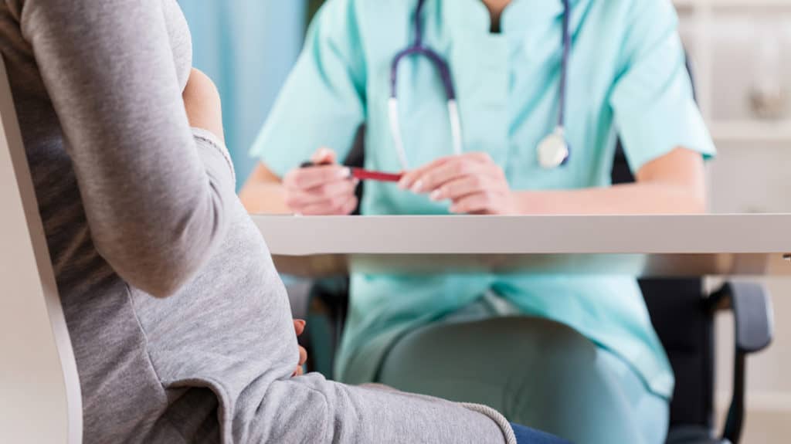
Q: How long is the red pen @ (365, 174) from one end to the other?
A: 13 cm
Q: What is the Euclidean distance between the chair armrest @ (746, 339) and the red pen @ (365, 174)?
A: 57 cm
